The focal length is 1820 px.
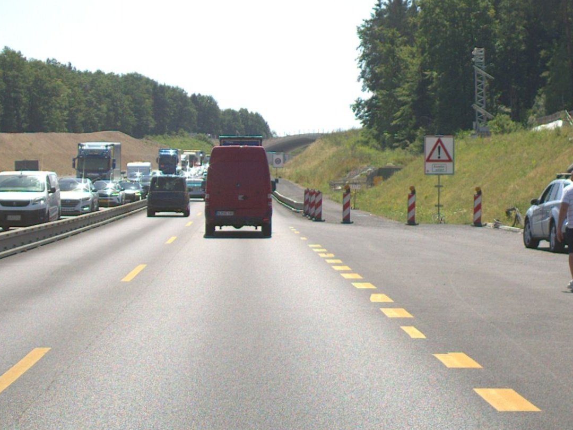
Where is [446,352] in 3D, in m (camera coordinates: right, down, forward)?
(1.50, 1.28, 16.97)

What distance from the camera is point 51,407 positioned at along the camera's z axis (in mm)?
12688

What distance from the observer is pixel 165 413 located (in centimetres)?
1230

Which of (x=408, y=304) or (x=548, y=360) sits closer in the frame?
(x=548, y=360)

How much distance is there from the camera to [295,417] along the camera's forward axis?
12.2m

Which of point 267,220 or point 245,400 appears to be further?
point 267,220

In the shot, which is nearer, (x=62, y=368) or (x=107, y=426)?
(x=107, y=426)

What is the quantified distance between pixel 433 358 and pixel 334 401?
11.3 feet

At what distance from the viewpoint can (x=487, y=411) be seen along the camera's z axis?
12.7m

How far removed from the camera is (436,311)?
22363 millimetres

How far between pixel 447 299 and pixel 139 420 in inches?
522

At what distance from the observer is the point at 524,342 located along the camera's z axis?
717 inches

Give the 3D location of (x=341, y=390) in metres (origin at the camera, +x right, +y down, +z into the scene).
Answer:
(0.42, 1.32, 13.78)

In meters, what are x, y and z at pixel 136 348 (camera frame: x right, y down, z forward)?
(-1.41, 1.25, 17.15)

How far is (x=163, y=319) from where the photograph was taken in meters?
20.8

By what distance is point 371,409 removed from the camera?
12721 mm

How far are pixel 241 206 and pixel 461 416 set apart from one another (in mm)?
39523

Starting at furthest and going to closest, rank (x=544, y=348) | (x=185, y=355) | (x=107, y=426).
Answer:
(x=544, y=348) > (x=185, y=355) > (x=107, y=426)

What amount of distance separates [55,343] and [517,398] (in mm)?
5828

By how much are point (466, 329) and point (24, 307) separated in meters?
5.96

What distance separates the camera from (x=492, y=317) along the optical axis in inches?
843

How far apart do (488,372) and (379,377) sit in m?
0.98

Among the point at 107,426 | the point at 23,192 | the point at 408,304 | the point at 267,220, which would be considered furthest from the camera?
the point at 23,192
